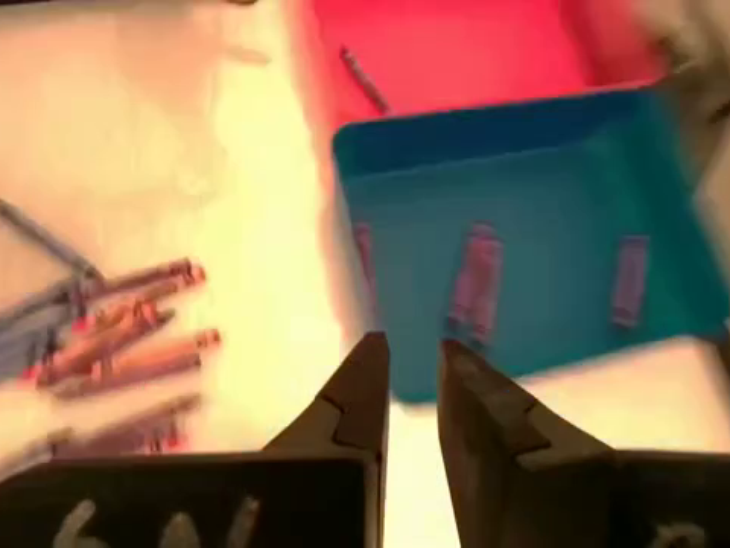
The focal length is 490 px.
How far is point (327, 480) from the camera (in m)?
0.035
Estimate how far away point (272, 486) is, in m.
0.035
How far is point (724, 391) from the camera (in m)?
0.381
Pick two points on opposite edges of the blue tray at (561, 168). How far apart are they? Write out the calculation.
Physical size ≈ 23.1 cm
Opposite edges: (375, 266), (689, 194)
Size in pixels = √((689 - 375)² + (266 - 194)²) = 322 px
